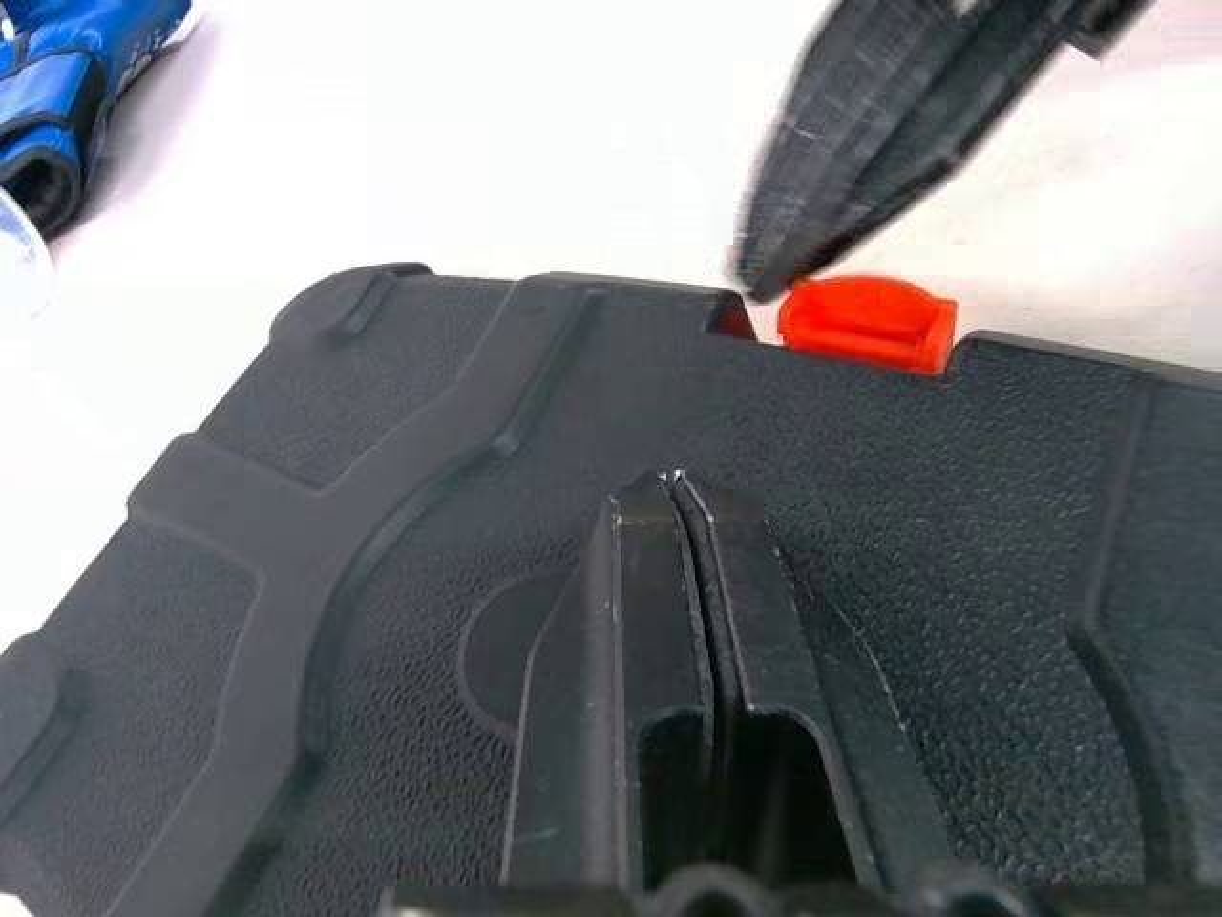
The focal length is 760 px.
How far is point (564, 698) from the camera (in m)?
0.061
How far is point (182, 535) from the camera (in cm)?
13.9
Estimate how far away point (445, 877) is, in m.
0.089
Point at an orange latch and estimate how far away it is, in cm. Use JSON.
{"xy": [867, 321], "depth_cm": 11.6}
